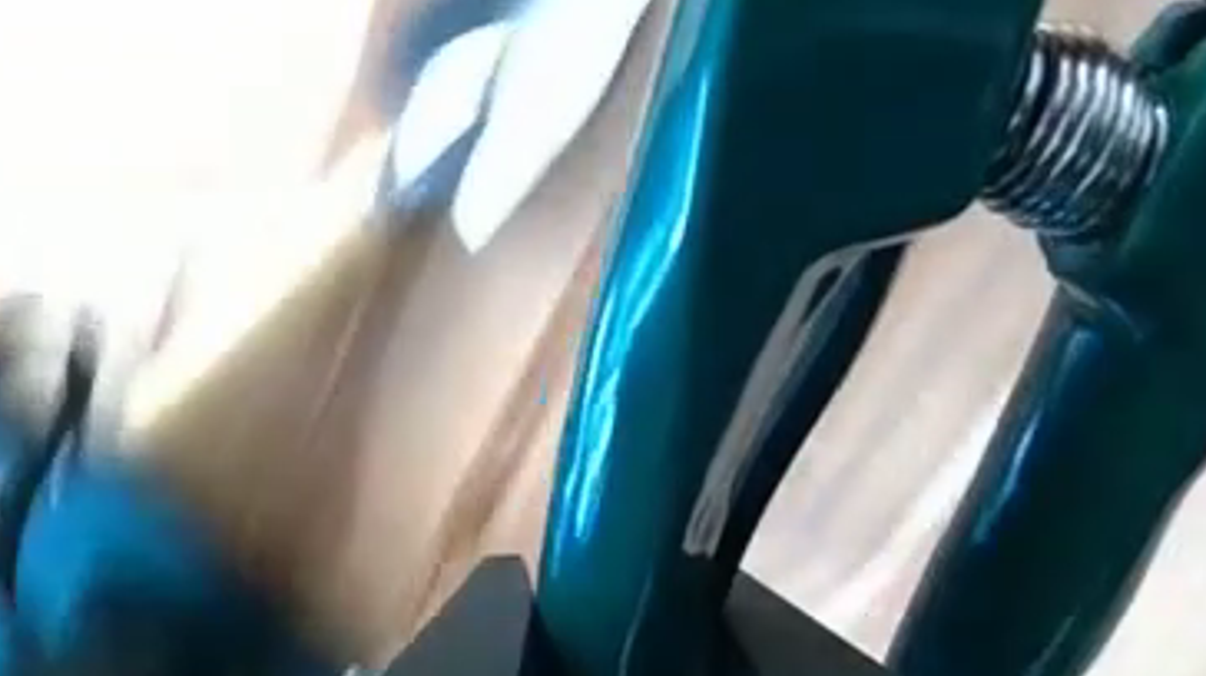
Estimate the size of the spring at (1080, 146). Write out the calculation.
True size ≈ 1.2 cm
Endpoints: (1051, 233), (1113, 51)
Size in the image = √((1113 − 1051)² + (233 − 51)²) = 192 px
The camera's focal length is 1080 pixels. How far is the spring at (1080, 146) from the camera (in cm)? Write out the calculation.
Distance = focal length × true size ÷ size in the image = 1080 × 1.2 ÷ 192 = 6.8 cm
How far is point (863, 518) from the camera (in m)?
0.21
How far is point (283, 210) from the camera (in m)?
0.26
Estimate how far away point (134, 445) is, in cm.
31.0
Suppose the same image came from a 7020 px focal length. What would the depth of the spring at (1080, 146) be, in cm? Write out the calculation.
Distance = focal length × true size ÷ size in the image = 7020 × 1.2 ÷ 192 = 43.9 cm
